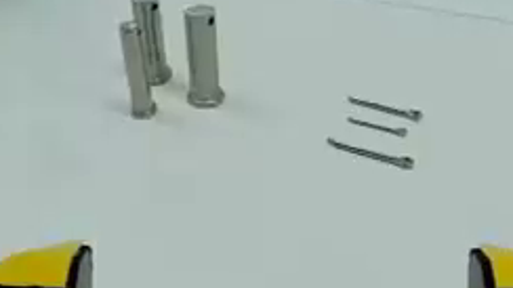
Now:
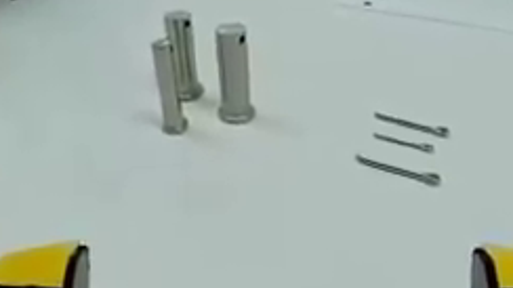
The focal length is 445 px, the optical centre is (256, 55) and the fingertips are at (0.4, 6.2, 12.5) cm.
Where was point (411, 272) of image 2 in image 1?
[388, 256]
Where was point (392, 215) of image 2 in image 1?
[367, 200]
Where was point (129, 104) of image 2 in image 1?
[96, 90]
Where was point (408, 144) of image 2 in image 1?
[382, 127]
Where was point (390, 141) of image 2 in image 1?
[364, 125]
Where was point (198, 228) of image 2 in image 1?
[170, 213]
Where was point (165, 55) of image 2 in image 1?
[132, 38]
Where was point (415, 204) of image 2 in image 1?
[390, 189]
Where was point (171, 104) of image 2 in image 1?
[140, 88]
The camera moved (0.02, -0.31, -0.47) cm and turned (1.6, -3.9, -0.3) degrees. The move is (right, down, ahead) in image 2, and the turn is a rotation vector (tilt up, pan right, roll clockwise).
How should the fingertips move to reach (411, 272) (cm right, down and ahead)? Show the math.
Same point in image 1: (388, 256)
Lens distortion: too large to triangulate
Depth by eye ≈ 17.9 cm
Right of the camera ≈ 7.1 cm
Down from the camera ≈ 10.0 cm
From the fingertips = (right, down, depth) - fingertips = (7.1, 10.0, 17.9) - (0.4, 6.2, 12.5) = (6.7, 3.8, 5.4) cm
Is that point where the fingertips would close? no
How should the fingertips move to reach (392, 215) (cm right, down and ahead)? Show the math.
Same point in image 1: (367, 200)
Lens distortion: too large to triangulate
Depth by eye ≈ 21.4 cm
Right of the camera ≈ 7.1 cm
Down from the camera ≈ 8.3 cm
From the fingertips = (right, down, depth) - fingertips = (7.1, 8.3, 21.4) - (0.4, 6.2, 12.5) = (6.7, 2.1, 8.9) cm
Is that point where the fingertips would close? no
